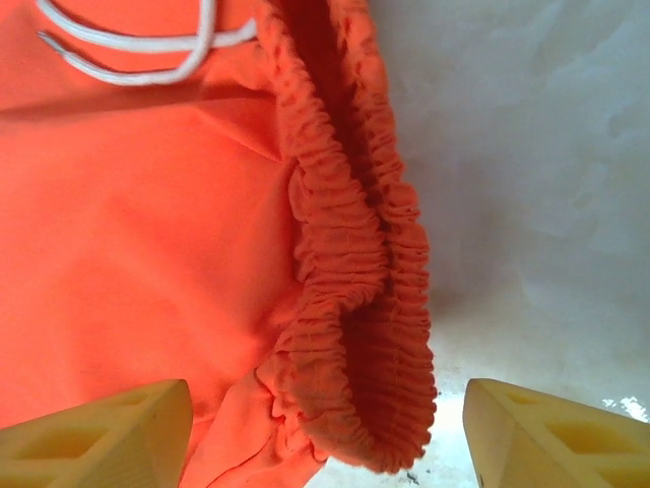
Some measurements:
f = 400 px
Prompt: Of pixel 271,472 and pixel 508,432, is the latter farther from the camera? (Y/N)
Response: N

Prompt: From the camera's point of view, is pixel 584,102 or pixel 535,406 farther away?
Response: pixel 584,102

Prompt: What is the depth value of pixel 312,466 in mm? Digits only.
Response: 121

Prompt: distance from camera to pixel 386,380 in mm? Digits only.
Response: 108

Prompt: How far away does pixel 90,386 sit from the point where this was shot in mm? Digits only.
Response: 180

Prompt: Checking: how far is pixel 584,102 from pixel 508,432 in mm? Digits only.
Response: 100

